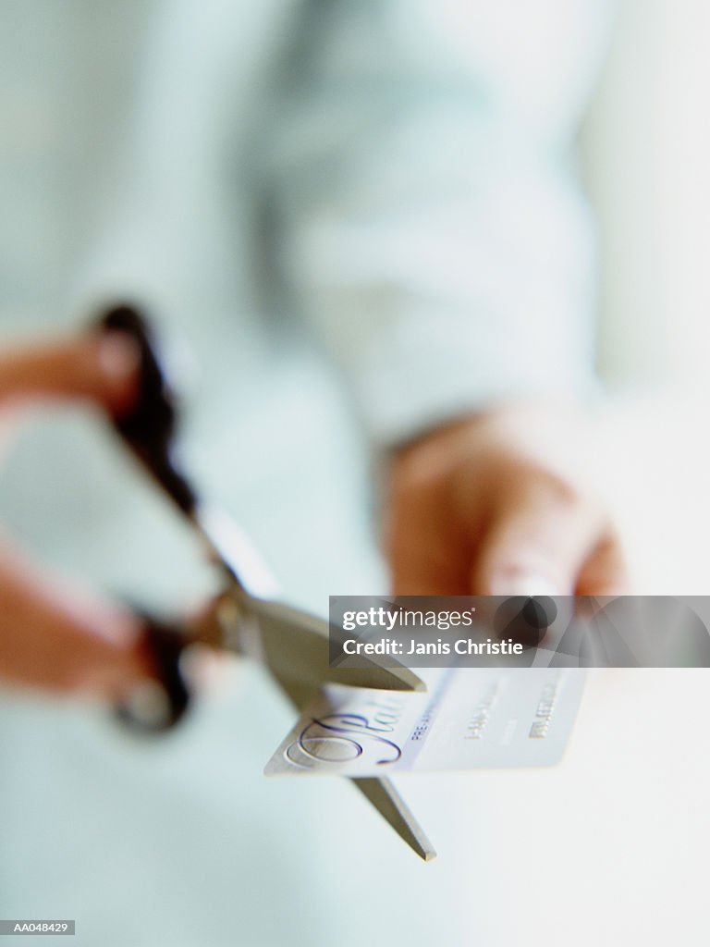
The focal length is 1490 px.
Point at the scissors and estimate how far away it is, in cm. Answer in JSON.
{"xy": [238, 593], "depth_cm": 47.4}
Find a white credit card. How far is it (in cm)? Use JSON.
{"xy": [437, 724], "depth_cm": 35.3}
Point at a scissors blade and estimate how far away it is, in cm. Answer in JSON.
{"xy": [381, 795], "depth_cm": 37.3}
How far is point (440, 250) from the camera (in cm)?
62.3
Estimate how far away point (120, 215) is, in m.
0.637
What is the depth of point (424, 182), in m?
0.646
